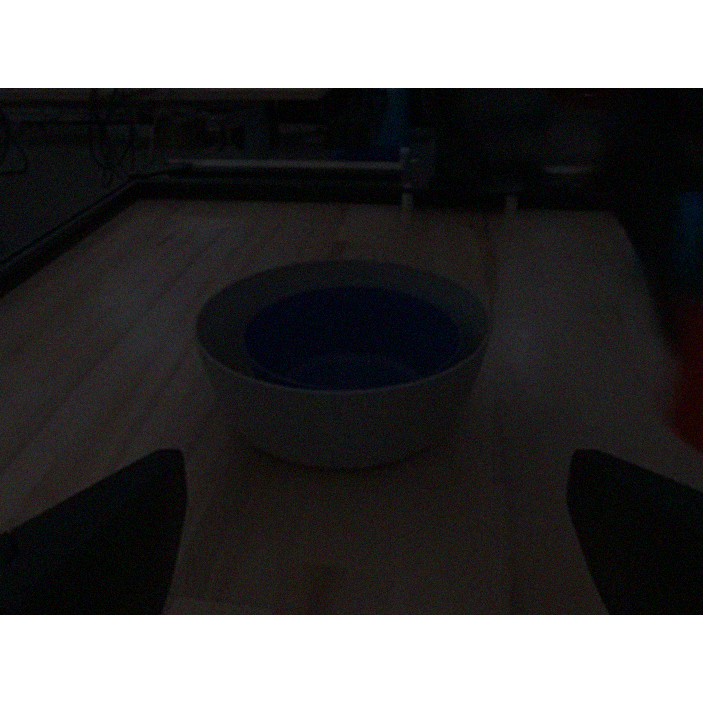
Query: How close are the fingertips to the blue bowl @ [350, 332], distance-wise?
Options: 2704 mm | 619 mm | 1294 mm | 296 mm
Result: 296 mm
